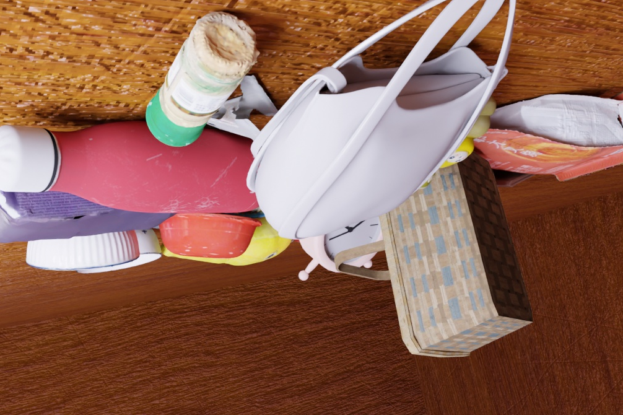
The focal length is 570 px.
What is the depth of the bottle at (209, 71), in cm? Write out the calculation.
Edge pixels: (239, 19), (164, 144)
Actual size ≈ 9.1 cm
Apparent size = √((239 - 164)² + (144 - 19)²) = 146 px
Depth = focal length · actual size / apparent size = 570 · 9.1 / 146 = 35.5 cm
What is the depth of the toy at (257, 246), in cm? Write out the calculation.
Edge pixels: (161, 247), (291, 240)
Actual size ≈ 18.6 cm
Apparent size = √((291 - 161)² + (247 - 240)²) = 130 px
Depth = focal length · actual size / apparent size = 570 · 18.6 / 130 = 81.6 cm
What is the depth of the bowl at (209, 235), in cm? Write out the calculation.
Edge pixels: (159, 225), (259, 225)
Actual size ≈ 11.9 cm
Apparent size = 259 - 159 = 100 px
Depth = focal length · actual size / apparent size = 570 · 11.9 / 100 = 67.8 cm
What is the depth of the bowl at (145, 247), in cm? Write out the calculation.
Edge pixels: (77, 271), (159, 243)
Actual size ≈ 11.7 cm
Apparent size = √((159 - 77)² + (271 - 243)²) = 87 px
Depth = focal length · actual size / apparent size = 570 · 11.7 / 87 = 76.7 cm
